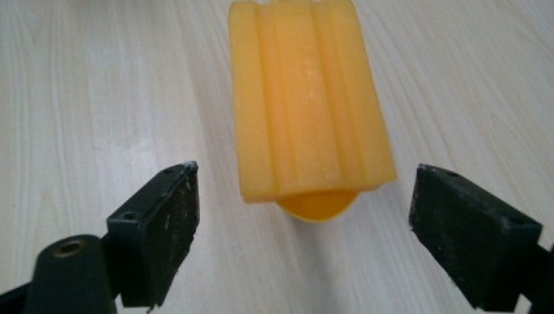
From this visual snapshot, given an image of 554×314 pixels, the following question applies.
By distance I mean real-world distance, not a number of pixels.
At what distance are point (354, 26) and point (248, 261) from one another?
159 mm

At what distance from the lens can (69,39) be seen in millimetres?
245

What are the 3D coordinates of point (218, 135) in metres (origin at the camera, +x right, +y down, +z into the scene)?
(-0.045, -0.017, 0.222)

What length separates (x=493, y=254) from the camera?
6.4 centimetres

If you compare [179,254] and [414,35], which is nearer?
[179,254]

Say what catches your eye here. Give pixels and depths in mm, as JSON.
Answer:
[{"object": "toy", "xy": [307, 98], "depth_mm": 138}]

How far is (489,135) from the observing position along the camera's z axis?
23.1 centimetres

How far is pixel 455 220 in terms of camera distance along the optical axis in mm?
75

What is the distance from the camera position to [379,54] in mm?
252

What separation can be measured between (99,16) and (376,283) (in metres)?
0.32

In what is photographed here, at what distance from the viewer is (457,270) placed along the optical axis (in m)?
0.07

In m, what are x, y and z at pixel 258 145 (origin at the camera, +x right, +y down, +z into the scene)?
(-0.008, -0.005, 0.130)

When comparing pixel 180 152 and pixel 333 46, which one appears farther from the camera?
pixel 180 152

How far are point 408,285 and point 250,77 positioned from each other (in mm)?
172

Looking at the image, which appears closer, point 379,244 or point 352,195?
point 352,195

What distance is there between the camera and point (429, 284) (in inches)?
7.62

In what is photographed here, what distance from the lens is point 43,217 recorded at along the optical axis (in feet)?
0.65

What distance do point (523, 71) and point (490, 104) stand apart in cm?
5.1
